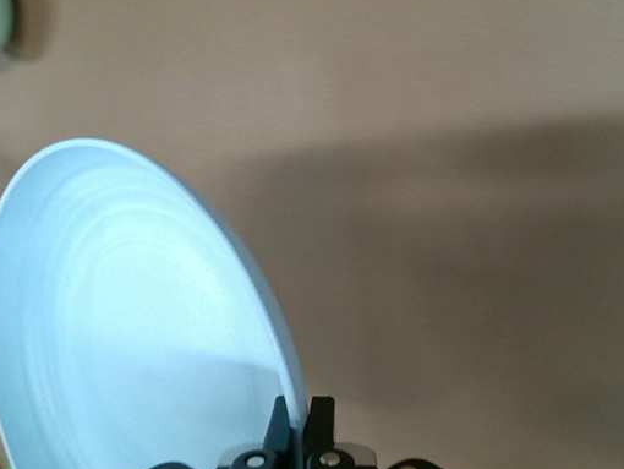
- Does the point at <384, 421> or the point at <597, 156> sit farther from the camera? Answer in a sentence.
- The point at <384, 421> lies farther out.
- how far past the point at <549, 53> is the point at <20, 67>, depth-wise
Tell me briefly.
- Around 11.1 inches, I think.
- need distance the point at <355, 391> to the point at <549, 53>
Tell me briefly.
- Somewhere around 10.8 inches.
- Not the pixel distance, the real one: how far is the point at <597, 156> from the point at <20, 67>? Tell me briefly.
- Just about 22.3 inches.
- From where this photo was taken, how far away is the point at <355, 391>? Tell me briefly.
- Approximately 14.8 inches.
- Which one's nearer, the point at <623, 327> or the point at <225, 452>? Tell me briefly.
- Closer: the point at <225, 452>
